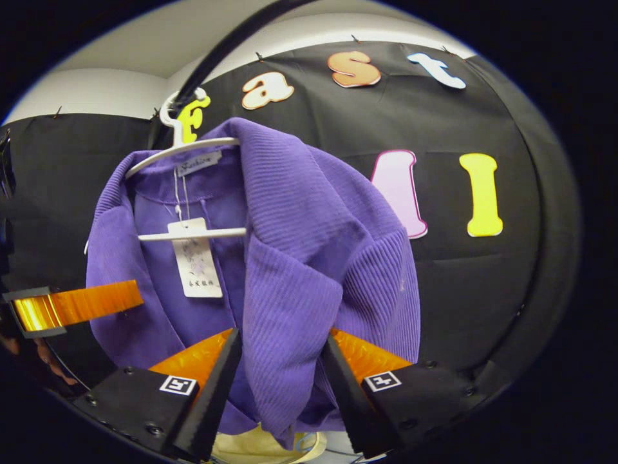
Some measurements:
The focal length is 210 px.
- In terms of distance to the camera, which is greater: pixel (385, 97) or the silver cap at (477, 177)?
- I don't see a silver cap.
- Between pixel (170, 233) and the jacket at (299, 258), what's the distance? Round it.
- 0.14 m
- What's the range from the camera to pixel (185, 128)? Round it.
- 0.75 m
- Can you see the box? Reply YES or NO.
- NO
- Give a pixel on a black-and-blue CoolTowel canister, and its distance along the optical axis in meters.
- I can't see the black-and-blue CoolTowel canister here.
